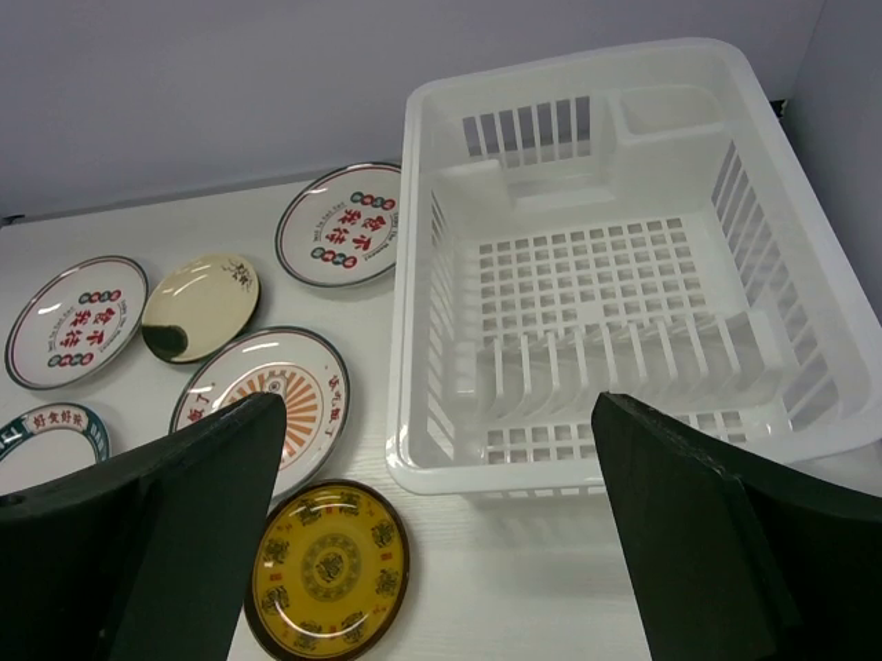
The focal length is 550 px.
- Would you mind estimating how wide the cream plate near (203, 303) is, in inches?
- roughly 5.9 in
